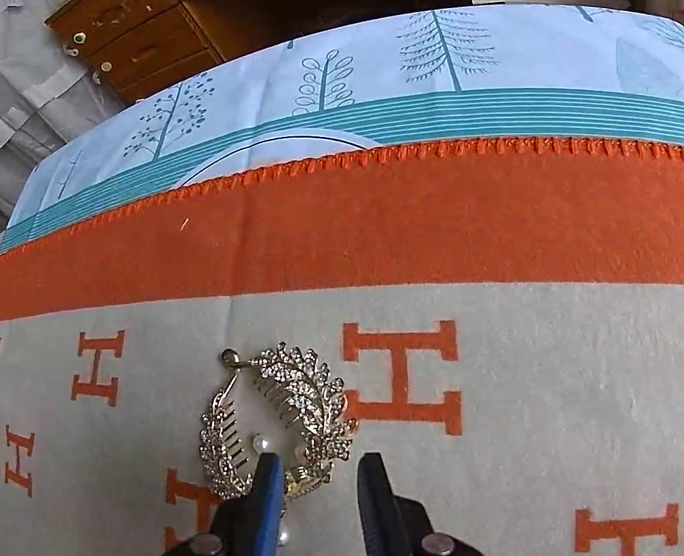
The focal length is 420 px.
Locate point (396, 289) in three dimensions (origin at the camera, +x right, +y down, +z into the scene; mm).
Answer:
(22, 5, 169)

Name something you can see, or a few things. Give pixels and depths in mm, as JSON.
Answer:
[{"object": "rhinestone leaf hair comb", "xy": [287, 415], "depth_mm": 158}, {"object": "H-patterned blanket", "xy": [555, 406], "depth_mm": 130}]

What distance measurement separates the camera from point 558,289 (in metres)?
0.15

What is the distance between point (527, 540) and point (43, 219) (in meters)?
0.42

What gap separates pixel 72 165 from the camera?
33.0cm

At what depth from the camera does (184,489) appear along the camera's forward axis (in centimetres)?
15.7

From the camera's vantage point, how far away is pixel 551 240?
6.22 inches

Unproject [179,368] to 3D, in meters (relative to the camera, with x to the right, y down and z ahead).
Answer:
(-0.079, 0.042, 0.186)

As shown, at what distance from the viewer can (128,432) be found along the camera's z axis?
17.9 cm

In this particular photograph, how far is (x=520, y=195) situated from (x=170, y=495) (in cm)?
20.9

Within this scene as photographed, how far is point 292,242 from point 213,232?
0.164 ft

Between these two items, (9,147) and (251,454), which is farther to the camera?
(9,147)

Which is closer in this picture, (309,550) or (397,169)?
(309,550)

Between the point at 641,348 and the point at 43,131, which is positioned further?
the point at 43,131

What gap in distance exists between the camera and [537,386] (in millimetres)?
135

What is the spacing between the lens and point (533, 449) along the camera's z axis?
126 mm

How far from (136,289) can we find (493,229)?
0.623ft

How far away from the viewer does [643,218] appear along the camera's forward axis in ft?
0.49
